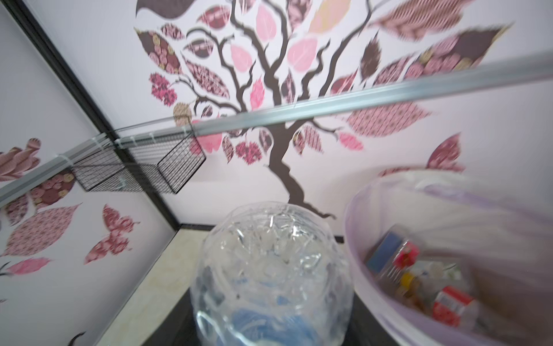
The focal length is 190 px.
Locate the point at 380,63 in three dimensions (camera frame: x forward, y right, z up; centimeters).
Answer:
(37.0, 21.5, 18.0)

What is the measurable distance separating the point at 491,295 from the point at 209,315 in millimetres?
491

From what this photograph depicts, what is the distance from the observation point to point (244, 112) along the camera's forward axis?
0.511 m

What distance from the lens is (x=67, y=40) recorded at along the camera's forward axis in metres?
0.532

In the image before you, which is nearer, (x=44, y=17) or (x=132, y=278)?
(x=44, y=17)

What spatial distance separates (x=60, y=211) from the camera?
56.4cm

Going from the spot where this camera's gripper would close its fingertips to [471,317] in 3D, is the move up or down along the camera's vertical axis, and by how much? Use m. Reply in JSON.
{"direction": "down", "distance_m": 0.161}

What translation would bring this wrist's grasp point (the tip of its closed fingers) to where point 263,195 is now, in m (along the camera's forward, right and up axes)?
(0.580, -0.017, -0.051)

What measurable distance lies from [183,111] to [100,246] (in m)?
0.518

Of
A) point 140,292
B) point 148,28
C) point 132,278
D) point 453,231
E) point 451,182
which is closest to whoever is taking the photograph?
point 451,182

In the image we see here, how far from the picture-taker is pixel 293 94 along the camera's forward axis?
0.449m

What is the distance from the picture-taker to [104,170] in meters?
0.640

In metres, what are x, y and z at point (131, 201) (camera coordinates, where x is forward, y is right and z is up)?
(0.748, -0.526, -0.137)

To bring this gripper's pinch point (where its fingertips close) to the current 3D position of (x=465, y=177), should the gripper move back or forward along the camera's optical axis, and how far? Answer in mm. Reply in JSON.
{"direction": "forward", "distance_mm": 220}

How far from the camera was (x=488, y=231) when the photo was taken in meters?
0.314

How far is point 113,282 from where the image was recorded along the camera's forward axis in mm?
678

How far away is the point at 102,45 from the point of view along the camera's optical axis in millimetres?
510

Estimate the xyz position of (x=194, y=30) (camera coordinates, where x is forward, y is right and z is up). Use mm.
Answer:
(427, -163, 276)

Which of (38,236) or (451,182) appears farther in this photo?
(38,236)

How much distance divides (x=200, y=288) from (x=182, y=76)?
53.4 centimetres

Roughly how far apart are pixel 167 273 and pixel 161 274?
24mm

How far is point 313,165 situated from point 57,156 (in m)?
0.732

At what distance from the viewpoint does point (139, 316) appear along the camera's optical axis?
23.63 inches

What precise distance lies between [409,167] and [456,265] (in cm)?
20.7

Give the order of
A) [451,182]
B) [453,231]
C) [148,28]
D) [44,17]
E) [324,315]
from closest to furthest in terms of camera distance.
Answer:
[324,315] → [451,182] → [453,231] → [148,28] → [44,17]

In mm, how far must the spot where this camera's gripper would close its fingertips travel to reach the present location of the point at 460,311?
387

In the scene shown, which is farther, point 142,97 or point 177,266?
point 177,266
